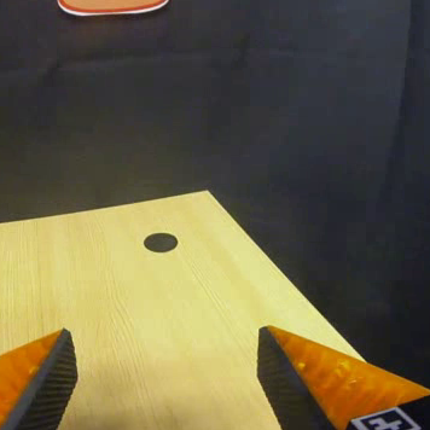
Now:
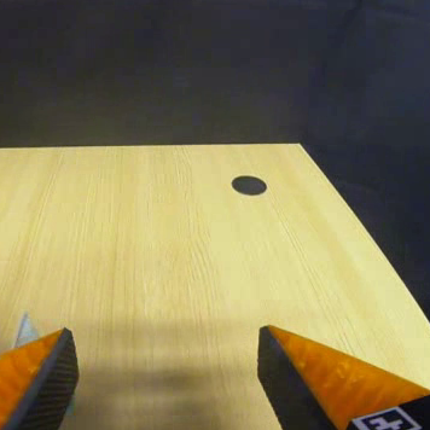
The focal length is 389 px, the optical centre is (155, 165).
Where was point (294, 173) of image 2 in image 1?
[202, 224]
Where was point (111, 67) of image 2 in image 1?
[10, 144]
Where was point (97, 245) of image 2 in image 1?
[25, 320]
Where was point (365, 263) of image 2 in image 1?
[281, 301]
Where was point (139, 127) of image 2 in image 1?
[47, 196]
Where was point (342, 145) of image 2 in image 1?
[246, 189]
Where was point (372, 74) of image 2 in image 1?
[266, 113]
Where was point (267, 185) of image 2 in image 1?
[178, 239]
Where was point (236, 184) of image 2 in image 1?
[148, 242]
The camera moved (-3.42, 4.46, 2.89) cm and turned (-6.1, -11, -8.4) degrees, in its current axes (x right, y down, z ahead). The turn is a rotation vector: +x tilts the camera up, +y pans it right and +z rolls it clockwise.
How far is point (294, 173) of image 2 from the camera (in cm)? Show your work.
Match in image 1: (202, 224)
Lens distortion: too large to triangulate
Estimated depth ≈ 61.0 cm
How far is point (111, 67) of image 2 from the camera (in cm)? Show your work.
Match in image 1: (10, 144)
Lens distortion: too large to triangulate
Estimated depth ≈ 57.4 cm
